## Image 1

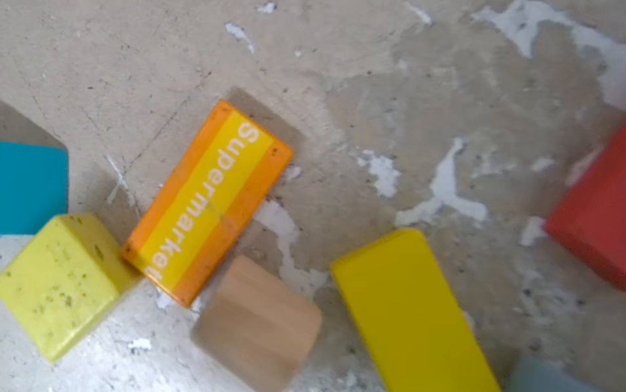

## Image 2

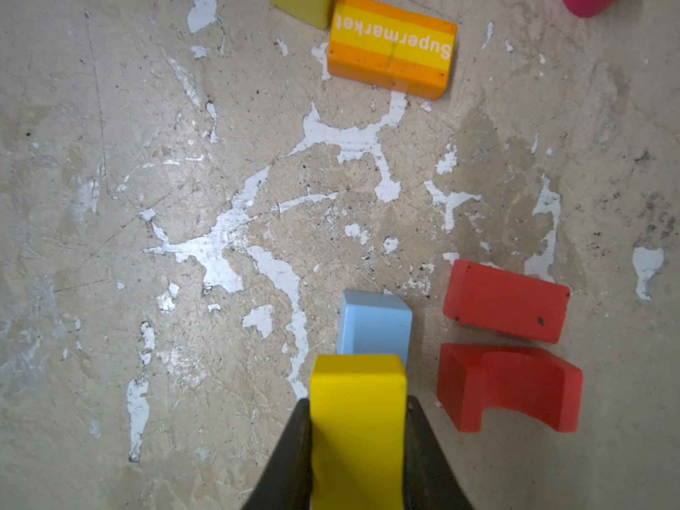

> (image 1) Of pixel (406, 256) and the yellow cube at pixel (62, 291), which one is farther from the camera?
Pixel (406, 256).
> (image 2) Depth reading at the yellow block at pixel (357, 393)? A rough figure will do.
Approximately 81 millimetres.
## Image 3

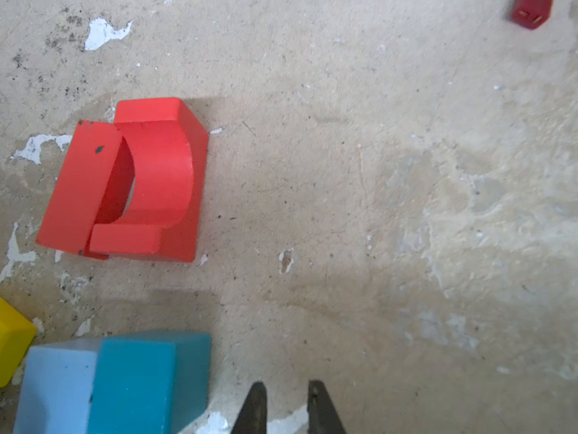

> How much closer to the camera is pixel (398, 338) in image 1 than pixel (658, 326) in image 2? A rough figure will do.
25 millimetres.
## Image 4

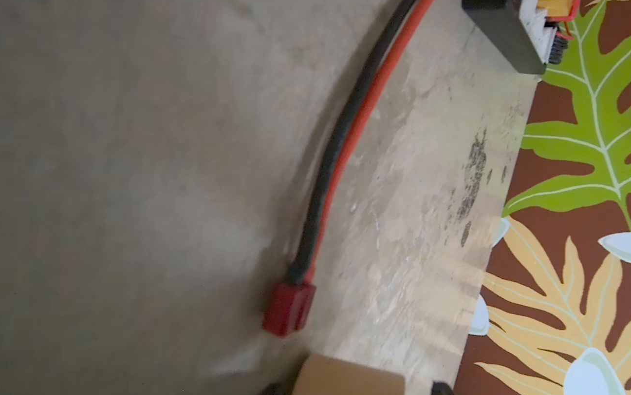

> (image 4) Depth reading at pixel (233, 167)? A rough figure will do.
Approximately 67 millimetres.
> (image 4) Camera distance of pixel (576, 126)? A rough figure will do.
Approximately 339 millimetres.
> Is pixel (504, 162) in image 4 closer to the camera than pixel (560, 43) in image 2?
No.
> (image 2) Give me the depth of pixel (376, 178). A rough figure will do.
Approximately 149 millimetres.
